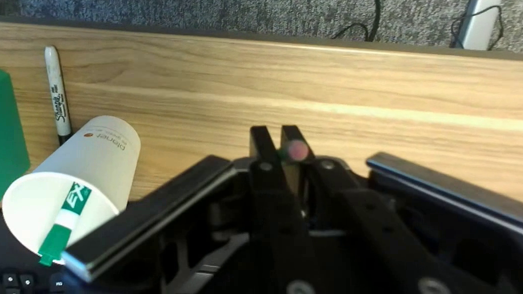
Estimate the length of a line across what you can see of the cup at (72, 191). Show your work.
True size: about 12.7 cm
Edges: (16, 237), (139, 138)
Size in pixels = sqrt((139 - 16)^2 + (237 - 138)^2) = 158 px
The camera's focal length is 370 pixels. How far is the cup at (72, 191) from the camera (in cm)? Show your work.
Depth = focal length * true size / size in pixels = 370 * 12.7 / 158 = 29.7 cm
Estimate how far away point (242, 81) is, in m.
0.320
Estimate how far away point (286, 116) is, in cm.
33.4
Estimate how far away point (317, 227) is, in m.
0.125
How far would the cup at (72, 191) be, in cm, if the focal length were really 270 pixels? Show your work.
Depth = focal length * true size / size in pixels = 270 * 12.7 / 158 = 21.7 cm
